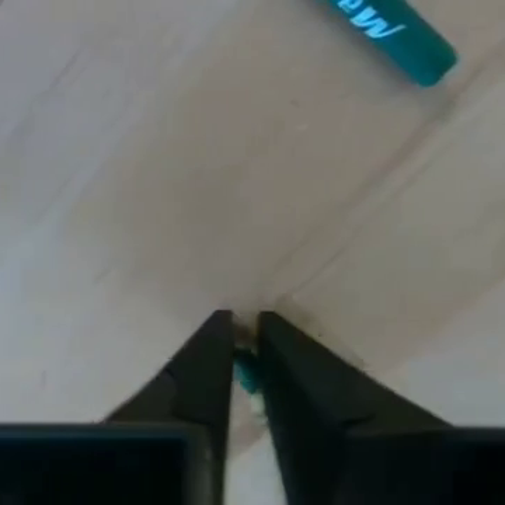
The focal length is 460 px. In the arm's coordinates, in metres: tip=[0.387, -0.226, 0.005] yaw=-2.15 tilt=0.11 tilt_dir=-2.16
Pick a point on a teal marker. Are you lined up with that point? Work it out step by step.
Teal marker: pixel (390, 32)
Spot straight below the gripper: (251, 336)
Offset right in the image ≈ 0.021 m
Offset up in the image ≈ 0.065 m
Image right, in the arm's axes = (cos(yaw), sin(yaw)) = (cos(-2.15), sin(-2.15)) = (-0.547, -0.837)
Image up, in the arm's axes = (-sin(yaw), cos(yaw)) = (0.837, -0.547)
Move = offset right · image right + offset up · image up = 0.021 · (-0.547, -0.837) + 0.065 · (0.837, -0.547) = (0.043, -0.053) m
New position = tip + move = (0.387, -0.226) + (0.043, -0.053) = (0.430, -0.279) m
Distance to move = √(0.043² + (-0.053)²) = 0.068 m
Lined up (within 0.02 m)? 0.068 ≥ 0.02, so no
